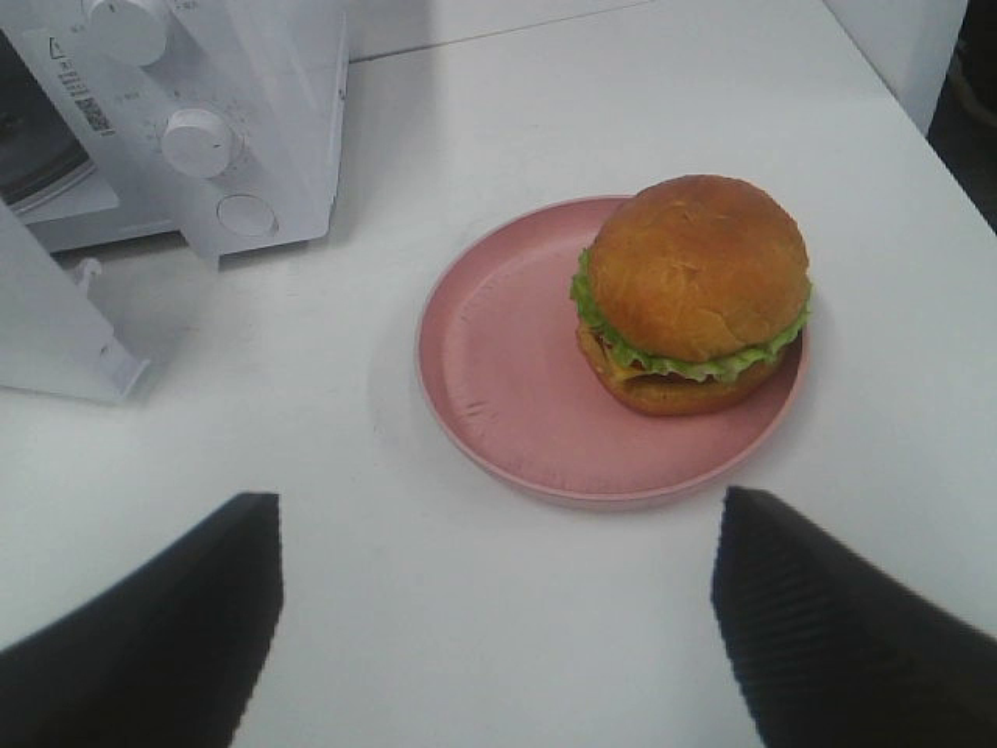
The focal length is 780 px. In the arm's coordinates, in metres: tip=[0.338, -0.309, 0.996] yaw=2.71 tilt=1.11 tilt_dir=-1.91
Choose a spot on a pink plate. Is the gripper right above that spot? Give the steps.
Pink plate: pixel (514, 391)
Where the gripper would land: below the image
Gap right in the image ≈ -0.024 m
Gap up in the image ≈ 0.209 m
Image right, in the arm's axes = (cos(yaw), sin(yaw)) = (cos(2.71), sin(2.71)) = (-0.908, 0.418)
Image up, in the arm's axes = (-sin(yaw), cos(yaw)) = (-0.418, -0.908)
Move = gap right * image right + gap up * image up = -0.024 * (-0.908, 0.418) + 0.209 * (-0.418, -0.908) = (-0.066, -0.200) m
Target = tip + move = (0.338, -0.309) + (-0.066, -0.200) = (0.272, -0.509) m
Distance to move = sqrt((-0.066)^2 + (-0.200)^2) = 0.211 m
Lined up (within 0.02 m)? 0.211 >= 0.02, so no
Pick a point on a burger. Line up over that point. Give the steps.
Burger: pixel (694, 287)
Where the gripper would land: below the image
Gap right in the image ≈ 0.068 m
Gap up in the image ≈ 0.193 m
Image right, in the arm's axes = (cos(yaw), sin(yaw)) = (cos(2.71), sin(2.71)) = (-0.908, 0.418)
Image up, in the arm's axes = (-sin(yaw), cos(yaw)) = (-0.418, -0.908)
Move = gap right * image right + gap up * image up = 0.068 * (-0.908, 0.418) + 0.193 * (-0.418, -0.908) = (-0.142, -0.147) m
Target = tip + move = (0.338, -0.309) + (-0.142, -0.147) = (0.196, -0.456) m
Distance to move = sqrt((-0.142)^2 + (-0.147)^2) = 0.204 m
Lined up before moving (within 0.02 m)? 0.204 >= 0.02, so no
